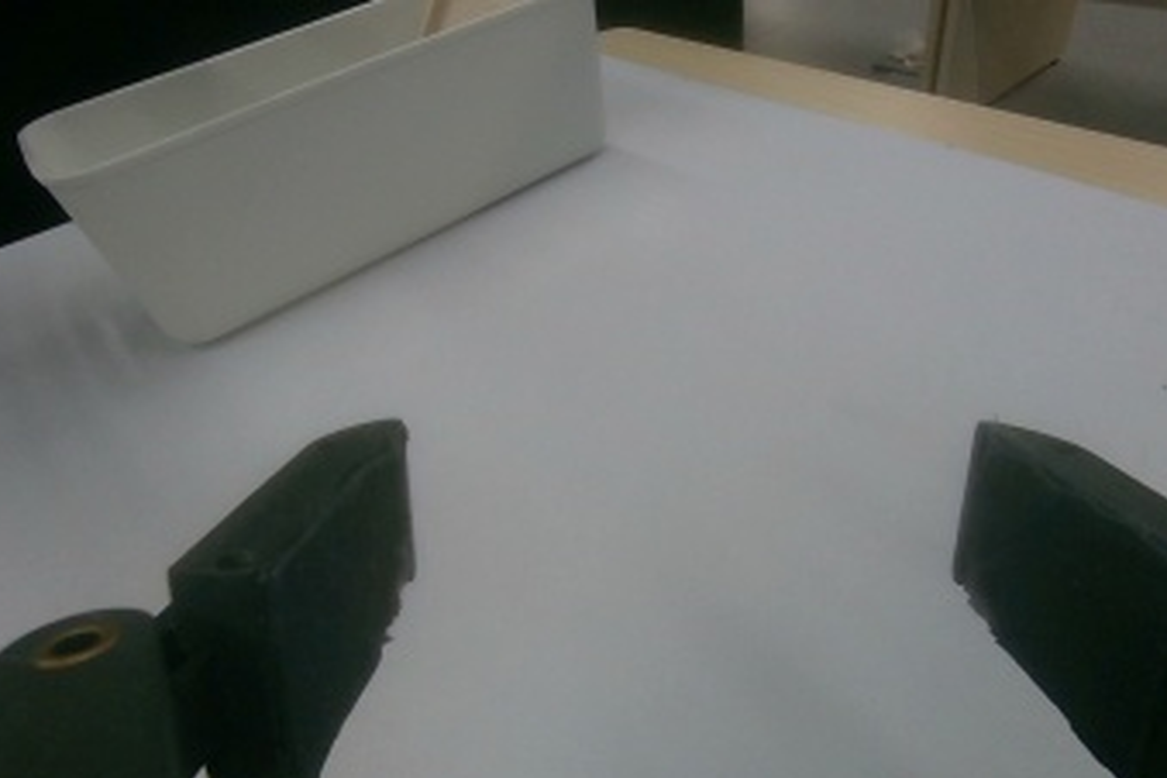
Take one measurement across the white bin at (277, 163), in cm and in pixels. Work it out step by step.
Actual span ~ 25.9 cm
Edge pixels: (90, 240), (597, 64)
Span in the image = sqrt((597 - 90)**2 + (240 - 64)**2) = 537 px
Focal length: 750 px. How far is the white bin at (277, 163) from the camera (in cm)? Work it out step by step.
Depth = focal length * actual span / span in the image = 750 * 25.9 / 537 = 36.2 cm
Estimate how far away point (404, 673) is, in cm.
22.1
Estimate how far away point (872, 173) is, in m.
0.387
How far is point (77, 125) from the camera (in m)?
0.353
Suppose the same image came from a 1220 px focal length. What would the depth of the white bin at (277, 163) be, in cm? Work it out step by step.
Depth = focal length * actual span / span in the image = 1220 * 25.9 / 537 = 58.8 cm
